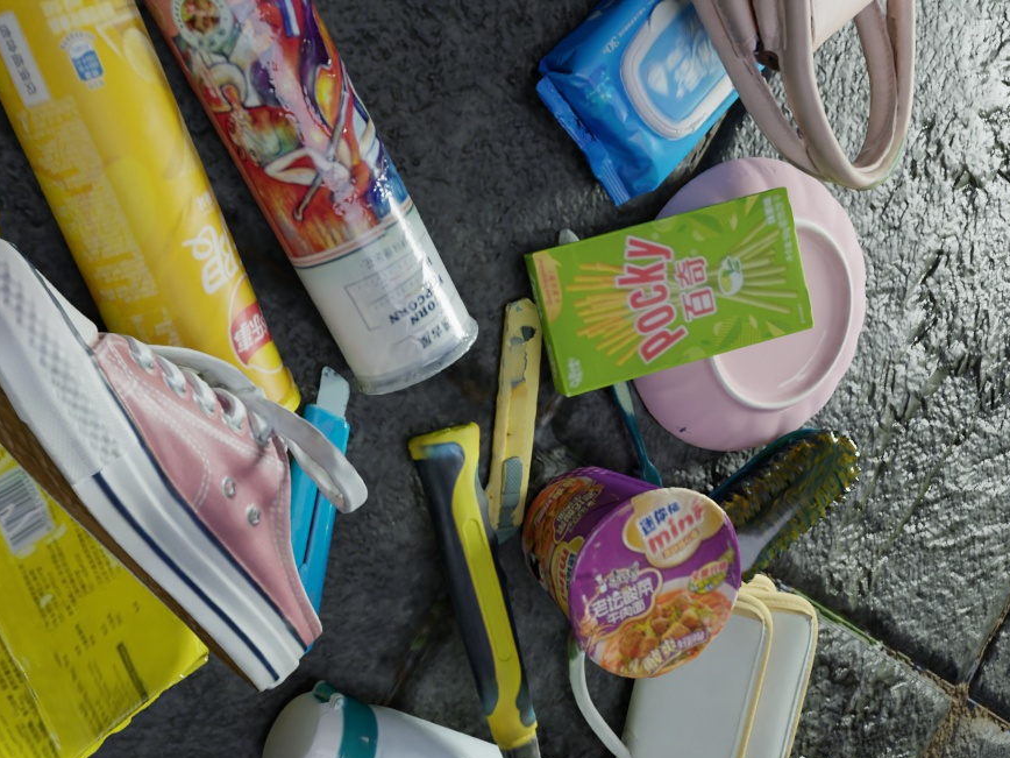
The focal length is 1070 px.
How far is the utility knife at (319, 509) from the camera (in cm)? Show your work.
Opposite edges: (333, 368), (300, 577)
Physical size parallel to the image plane ≈ 11.4 cm
Size in pixels = √((333 − 300)² + (577 − 368)²) = 212 px
Depth = focal length × physical size / size in pixels = 1070 × 11.4 / 212 = 57.5 cm
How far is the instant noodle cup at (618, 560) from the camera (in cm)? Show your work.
Opposite edges: (523, 552), (739, 552)
Physical size parallel to the image plane ≈ 12.7 cm
Size in pixels = 739 − 523 = 216 px
Depth = focal length × physical size / size in pixels = 1070 × 12.7 / 216 = 62.9 cm
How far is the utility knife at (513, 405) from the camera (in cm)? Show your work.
Opposite edges: (527, 298), (501, 541)
Physical size parallel to the image plane ≈ 14.5 cm
Size in pixels = √((527 − 501)² + (541 − 298)²) = 244 px
Depth = focal length × physical size / size in pixels = 1070 × 14.5 / 244 = 63.6 cm
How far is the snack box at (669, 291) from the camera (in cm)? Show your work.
Opposite edges: (543, 328), (802, 260)
Physical size parallel to the image plane ≈ 15.5 cm
Size in pixels = √((802 − 543)² + (328 − 260)²) = 268 px
Depth = focal length × physical size / size in pixels = 1070 × 15.5 / 268 = 61.9 cm
